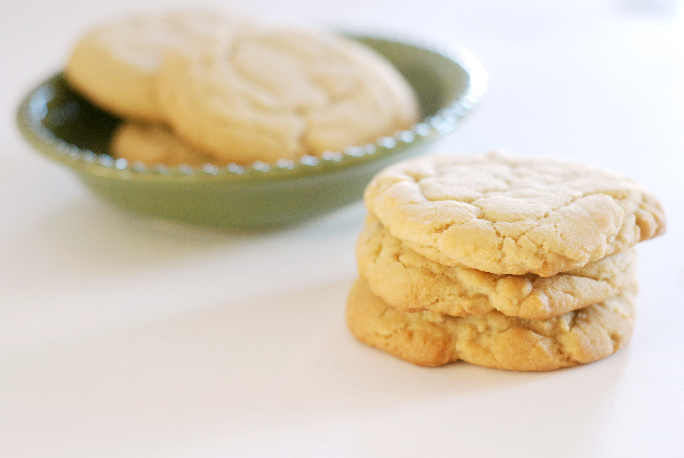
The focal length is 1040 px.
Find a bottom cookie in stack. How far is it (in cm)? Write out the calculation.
Pixel: (492, 334)
Edge pixels: (351, 330), (630, 336)
Size in pixels = sqrt((630 - 351)^2 + (336 - 330)^2) = 279 px
Physical size ≈ 8.2 cm
Depth = focal length * physical size / size in pixels = 1040 * 8.2 / 279 = 30.6 cm
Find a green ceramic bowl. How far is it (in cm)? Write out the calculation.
Pixel: (257, 180)
Edge pixels: (38, 149), (479, 98)
Size in pixels = sqrt((479 - 38)^2 + (149 - 98)^2) = 444 px
Physical size ≈ 15.8 cm
Depth = focal length * physical size / size in pixels = 1040 * 15.8 / 444 = 37.0 cm
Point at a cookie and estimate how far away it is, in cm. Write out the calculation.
Pixel: (512, 211)
Edge pixels: (366, 203), (663, 222)
Size in pixels = sqrt((663 - 366)^2 + (222 - 203)^2) = 298 px
Physical size ≈ 8.6 cm
Depth = focal length * physical size / size in pixels = 1040 * 8.6 / 298 = 30.0 cm
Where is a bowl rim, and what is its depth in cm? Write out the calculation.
Pixel: (259, 170)
Edge pixels: (44, 153), (481, 98)
Size in pixels = sqrt((481 - 44)^2 + (153 - 98)^2) = 440 px
Physical size ≈ 15.7 cm
Depth = focal length * physical size / size in pixels = 1040 * 15.7 / 440 = 37.1 cm
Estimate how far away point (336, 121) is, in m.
0.39
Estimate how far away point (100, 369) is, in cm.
31.9
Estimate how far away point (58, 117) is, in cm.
44.1
